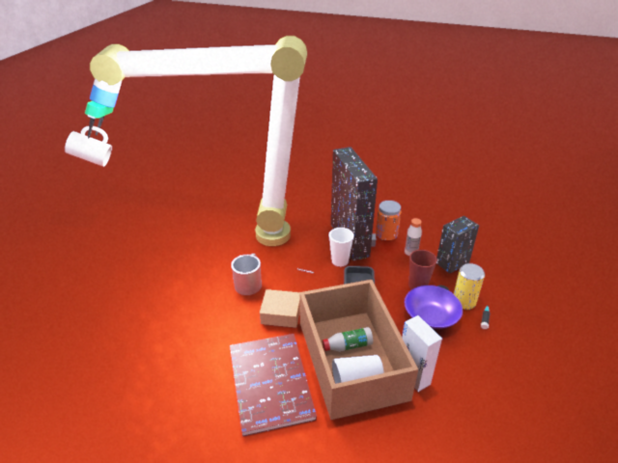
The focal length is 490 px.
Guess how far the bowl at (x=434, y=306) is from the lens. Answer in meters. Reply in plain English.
The bowl at (x=434, y=306) is at a depth of 1.39 m.

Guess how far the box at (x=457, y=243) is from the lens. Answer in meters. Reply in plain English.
The box at (x=457, y=243) is at a depth of 1.43 m.

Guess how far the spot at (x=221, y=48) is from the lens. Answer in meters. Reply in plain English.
The spot at (x=221, y=48) is at a depth of 1.30 m.

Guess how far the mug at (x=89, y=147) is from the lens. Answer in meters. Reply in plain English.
The mug at (x=89, y=147) is at a depth of 1.45 m.

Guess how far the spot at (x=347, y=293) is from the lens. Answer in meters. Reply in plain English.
The spot at (x=347, y=293) is at a depth of 1.30 m.

